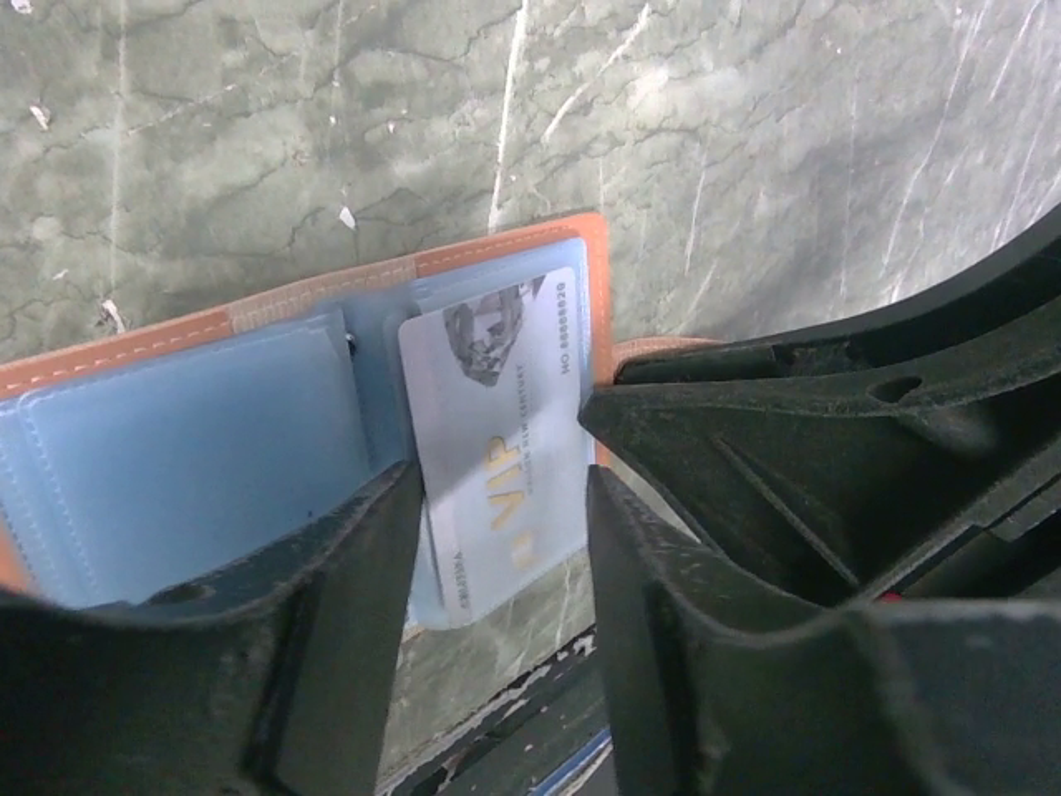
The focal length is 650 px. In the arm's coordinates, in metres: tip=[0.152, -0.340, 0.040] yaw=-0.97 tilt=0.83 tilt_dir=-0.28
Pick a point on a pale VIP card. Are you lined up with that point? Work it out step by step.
Pale VIP card: pixel (491, 360)
Spot straight below the gripper: (487, 456)
Offset right in the picture ≈ 0.003 m
Offset up in the picture ≈ 0.024 m
Picture right, in the arm's axes = (cos(yaw), sin(yaw)) = (cos(-0.97), sin(-0.97)) = (0.565, -0.825)
Picture up, in the arm's axes = (-sin(yaw), cos(yaw)) = (0.825, 0.565)
Move = offset right × picture right + offset up × picture up = 0.003 × (0.565, -0.825) + 0.024 × (0.825, 0.565) = (0.021, 0.011) m
Goal = tip + move = (0.152, -0.340) + (0.021, 0.011) = (0.173, -0.329) m
Distance to move = √(0.021² + 0.011²) = 0.024 m
Lined up (within 0.02 m)? 0.024 ≥ 0.02, so no
